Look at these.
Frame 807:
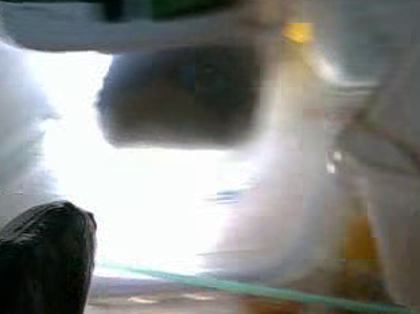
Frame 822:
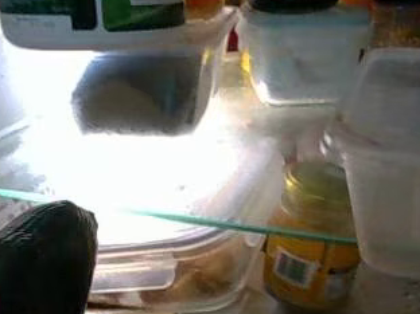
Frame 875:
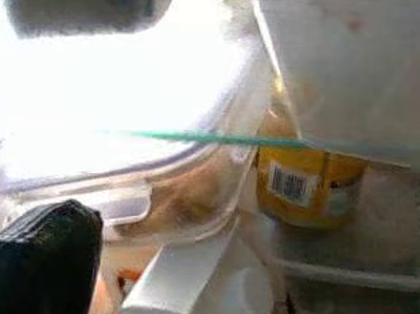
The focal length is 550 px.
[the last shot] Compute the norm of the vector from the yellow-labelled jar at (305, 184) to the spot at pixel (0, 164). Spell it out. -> sixteen centimetres
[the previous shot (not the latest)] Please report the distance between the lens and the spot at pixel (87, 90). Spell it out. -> twenty-eight centimetres
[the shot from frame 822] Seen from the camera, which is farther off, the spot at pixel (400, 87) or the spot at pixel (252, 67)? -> the spot at pixel (252, 67)
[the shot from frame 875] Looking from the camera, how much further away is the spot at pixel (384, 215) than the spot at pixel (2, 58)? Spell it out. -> five centimetres
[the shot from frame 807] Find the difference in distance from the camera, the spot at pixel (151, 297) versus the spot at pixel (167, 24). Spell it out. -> nine centimetres
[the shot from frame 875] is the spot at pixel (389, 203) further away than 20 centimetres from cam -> yes
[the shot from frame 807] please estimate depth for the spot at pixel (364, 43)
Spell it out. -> twenty-six centimetres
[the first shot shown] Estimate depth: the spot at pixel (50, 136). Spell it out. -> twenty-five centimetres
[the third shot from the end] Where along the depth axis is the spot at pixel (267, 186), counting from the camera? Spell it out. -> twenty-four centimetres
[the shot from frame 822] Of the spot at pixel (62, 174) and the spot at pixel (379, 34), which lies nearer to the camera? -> the spot at pixel (62, 174)
